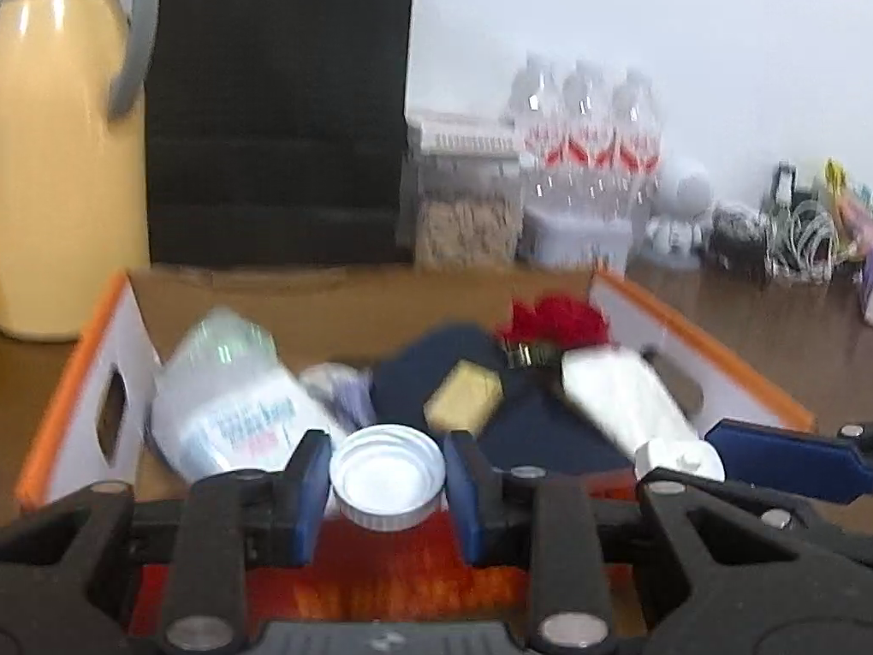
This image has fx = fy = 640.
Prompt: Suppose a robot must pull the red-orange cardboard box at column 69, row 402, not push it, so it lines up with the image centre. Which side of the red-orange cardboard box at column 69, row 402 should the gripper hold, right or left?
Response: right

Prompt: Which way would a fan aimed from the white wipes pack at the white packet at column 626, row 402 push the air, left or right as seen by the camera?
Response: right

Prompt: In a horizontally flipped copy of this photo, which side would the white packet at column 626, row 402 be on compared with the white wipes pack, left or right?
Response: left

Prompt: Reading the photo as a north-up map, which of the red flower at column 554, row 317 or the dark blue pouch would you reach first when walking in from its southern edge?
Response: the dark blue pouch

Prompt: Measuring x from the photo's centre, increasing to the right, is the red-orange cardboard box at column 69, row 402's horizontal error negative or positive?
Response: negative

